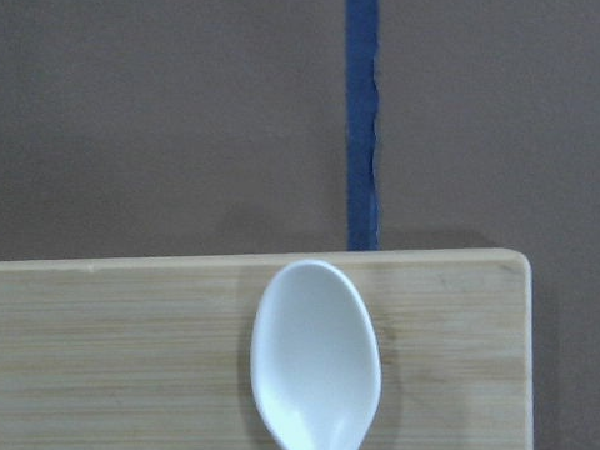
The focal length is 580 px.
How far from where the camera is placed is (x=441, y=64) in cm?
17.4

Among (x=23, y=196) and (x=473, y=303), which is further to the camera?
(x=23, y=196)

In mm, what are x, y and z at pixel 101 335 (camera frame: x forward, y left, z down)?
(159, 55, 31)

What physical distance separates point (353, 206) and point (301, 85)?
39mm

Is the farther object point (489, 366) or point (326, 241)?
point (326, 241)

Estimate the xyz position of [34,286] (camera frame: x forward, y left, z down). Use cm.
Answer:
(15.9, 7.4, 1.7)

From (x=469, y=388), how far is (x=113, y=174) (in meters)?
0.120

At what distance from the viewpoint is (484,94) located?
174 mm

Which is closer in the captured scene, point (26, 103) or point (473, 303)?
point (473, 303)

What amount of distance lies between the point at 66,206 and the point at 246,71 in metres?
0.068

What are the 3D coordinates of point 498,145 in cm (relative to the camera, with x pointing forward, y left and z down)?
(17.4, -5.8, -2.3)

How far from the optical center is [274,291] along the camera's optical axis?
147mm

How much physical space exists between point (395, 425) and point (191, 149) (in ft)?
0.323

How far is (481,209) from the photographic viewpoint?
0.174 meters

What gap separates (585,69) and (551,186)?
35mm

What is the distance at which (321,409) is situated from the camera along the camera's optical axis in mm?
146

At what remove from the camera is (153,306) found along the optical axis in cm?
15.9

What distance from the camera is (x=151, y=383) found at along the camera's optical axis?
0.158 m

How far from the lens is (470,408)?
15.4cm

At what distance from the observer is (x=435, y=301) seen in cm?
15.5

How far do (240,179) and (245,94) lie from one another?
0.083 feet
